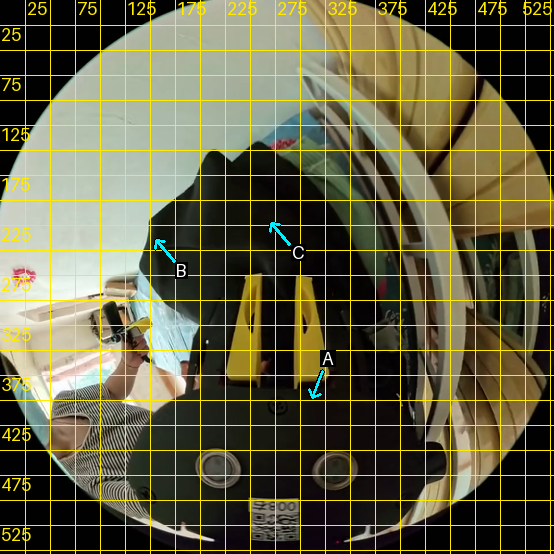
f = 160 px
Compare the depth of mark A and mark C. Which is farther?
mark C
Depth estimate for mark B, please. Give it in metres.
0.228
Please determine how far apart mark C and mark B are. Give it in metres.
0.216
